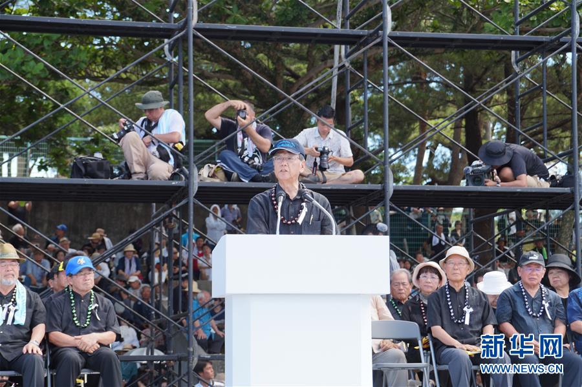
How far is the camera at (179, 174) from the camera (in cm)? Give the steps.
Edges: (168, 178), (187, 178)
True size across the view ≈ 19.2 cm
Size in the image = 187 − 168 = 19 px
Focal length ≈ 1930 px
Distance from the camera = focal length × true size ÷ size in the image = 1930 × 19.2 ÷ 19 = 1950.3 cm
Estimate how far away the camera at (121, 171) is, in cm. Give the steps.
Edges: (112, 173), (130, 173)
True size across the view ≈ 19.2 cm
Size in the image = 130 − 112 = 18 px
Distance from the camera = focal length × true size ÷ size in the image = 1930 × 19.2 ÷ 18 = 2058.7 cm
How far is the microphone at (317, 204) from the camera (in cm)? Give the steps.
Edges: (301, 188), (338, 233)
True size across the view ≈ 37.1 cm
Size in the image = √((338 − 301)² + (233 − 188)²) = 58 px
Distance from the camera = focal length × true size ÷ size in the image = 1930 × 37.1 ÷ 58 = 1234.5 cm
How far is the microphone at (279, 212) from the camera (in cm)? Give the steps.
Edges: (280, 195), (278, 235)
True size across the view ≈ 25.7 cm
Size in the image = √((280 − 278)² + (235 − 195)²) = 40 px
Distance from the camera = focal length × true size ÷ size in the image = 1930 × 25.7 ÷ 40 = 1240.0 cm
